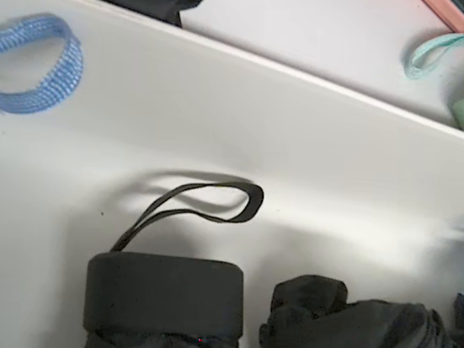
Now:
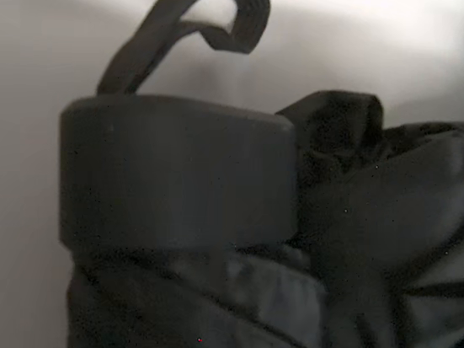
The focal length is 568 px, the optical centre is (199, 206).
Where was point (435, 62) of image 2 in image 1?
[401, 275]
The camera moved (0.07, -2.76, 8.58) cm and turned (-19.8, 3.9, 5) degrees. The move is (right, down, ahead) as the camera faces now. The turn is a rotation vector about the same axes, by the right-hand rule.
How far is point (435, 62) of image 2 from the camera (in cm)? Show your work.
Same point in image 1: (401, 275)
Lens distortion: small, but non-square pixels can throw off triangulation
Estimated depth: about 17.6 cm
